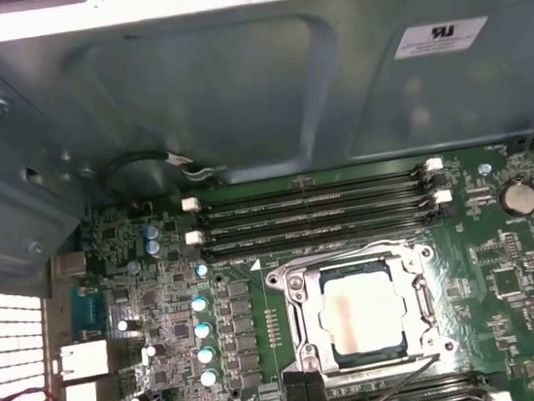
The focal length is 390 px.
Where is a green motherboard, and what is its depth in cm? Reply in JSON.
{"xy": [176, 266], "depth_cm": 23.2}
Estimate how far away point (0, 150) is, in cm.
13.6
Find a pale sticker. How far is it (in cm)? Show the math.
Location: (451, 36)
Edges: (399, 43), (479, 32)
Size in the image = sqrt((479 - 399)^2 + (43 - 32)^2) = 81 px
Real size ≈ 3.1 cm
Depth = focal length * real size / size in the image = 390 * 3.1 / 81 = 14.9 cm
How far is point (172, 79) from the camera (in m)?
0.142
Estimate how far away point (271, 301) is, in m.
0.228
